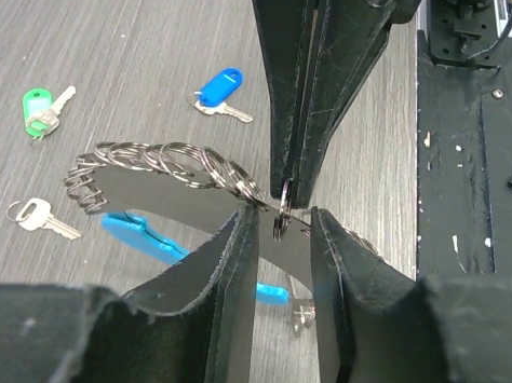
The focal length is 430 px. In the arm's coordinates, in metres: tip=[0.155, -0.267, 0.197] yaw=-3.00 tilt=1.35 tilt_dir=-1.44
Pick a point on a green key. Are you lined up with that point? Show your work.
Green key: pixel (37, 106)
Going straight down, the gripper lands at: (282, 222)
Offset right in the picture ≈ -0.211 m
Offset up in the picture ≈ 0.160 m
Picture right, in the arm's axes = (cos(yaw), sin(yaw)) = (cos(-3.00), sin(-3.00)) = (-0.990, -0.141)
Picture up, in the arm's axes = (-sin(yaw), cos(yaw)) = (0.141, -0.990)
Move = offset right × picture right + offset up × picture up = -0.211 × (-0.990, -0.141) + 0.160 × (0.141, -0.990) = (0.231, -0.129) m
New position = tip + move = (0.155, -0.267) + (0.231, -0.129) = (0.386, -0.396) m
Length of the move = √(0.231² + (-0.129)²) = 0.265 m
Lined up (within 0.02 m)? 0.265 ≥ 0.02, so no
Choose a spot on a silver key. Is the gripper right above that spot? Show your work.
Silver key: pixel (38, 217)
Going straight down, the gripper lands at: (282, 222)
Offset right in the picture ≈ -0.188 m
Offset up in the picture ≈ 0.061 m
Picture right, in the arm's axes = (cos(yaw), sin(yaw)) = (cos(-3.00), sin(-3.00)) = (-0.990, -0.141)
Picture up, in the arm's axes = (-sin(yaw), cos(yaw)) = (0.141, -0.990)
Move = offset right × picture right + offset up × picture up = -0.188 × (-0.990, -0.141) + 0.061 × (0.141, -0.990) = (0.195, -0.034) m
New position = tip + move = (0.155, -0.267) + (0.195, -0.034) = (0.350, -0.301) m
Length of the move = √(0.195² + (-0.034)²) = 0.198 m
Lined up (within 0.02 m)? 0.198 ≥ 0.02, so no
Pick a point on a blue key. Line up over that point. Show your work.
Blue key: pixel (221, 91)
Going straight down, the gripper lands at: (282, 222)
Offset right in the picture ≈ -0.053 m
Offset up in the picture ≈ 0.180 m
Picture right, in the arm's axes = (cos(yaw), sin(yaw)) = (cos(-3.00), sin(-3.00)) = (-0.990, -0.141)
Picture up, in the arm's axes = (-sin(yaw), cos(yaw)) = (0.141, -0.990)
Move = offset right × picture right + offset up × picture up = -0.053 × (-0.990, -0.141) + 0.180 × (0.141, -0.990) = (0.078, -0.171) m
New position = tip + move = (0.155, -0.267) + (0.078, -0.171) = (0.233, -0.438) m
Length of the move = √(0.078² + (-0.171)²) = 0.188 m
Lined up before the move (within 0.02 m)? 0.188 ≥ 0.02, so no
